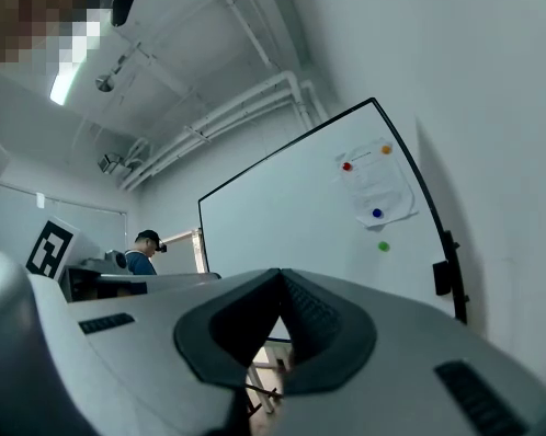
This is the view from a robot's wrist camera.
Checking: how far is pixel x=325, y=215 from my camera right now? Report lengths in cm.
62.4
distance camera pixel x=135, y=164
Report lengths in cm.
226.5
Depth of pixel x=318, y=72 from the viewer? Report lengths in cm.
160.5
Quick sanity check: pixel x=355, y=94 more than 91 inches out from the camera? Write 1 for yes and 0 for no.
0
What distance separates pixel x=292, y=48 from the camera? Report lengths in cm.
137.1
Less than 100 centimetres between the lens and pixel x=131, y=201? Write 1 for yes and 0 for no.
0
